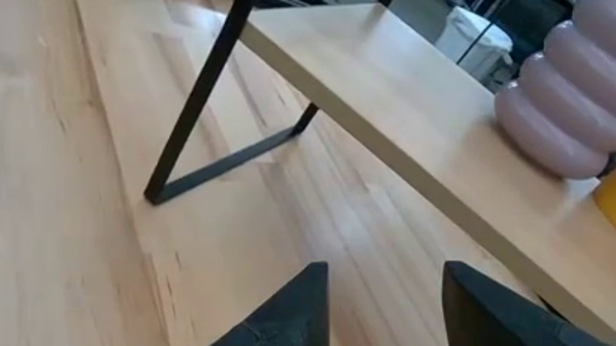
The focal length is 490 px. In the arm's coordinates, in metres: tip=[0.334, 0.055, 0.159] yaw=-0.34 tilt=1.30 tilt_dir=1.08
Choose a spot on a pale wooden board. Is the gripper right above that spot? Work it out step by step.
Pale wooden board: at (384, 83)
Going straight down, the gripper lands: below the picture
Gap right in the picture ≈ 0.031 m
Gap up in the picture ≈ 0.194 m
Picture right, in the arm's axes = (cos(yaw), sin(yaw)) = (cos(-0.34), sin(-0.34)) = (0.943, -0.333)
Picture up, in the arm's axes = (-sin(yaw), cos(yaw)) = (0.333, 0.943)
Move = gap right × picture right + gap up × picture up = 0.031 × (0.943, -0.333) + 0.194 × (0.333, 0.943) = (0.094, 0.173) m
New position = tip + move = (0.334, 0.055) + (0.094, 0.173) = (0.428, 0.228) m
Distance to move = √(0.094² + 0.173²) = 0.197 m
Lined up (within 0.02 m)? 0.197 ≥ 0.02, so no
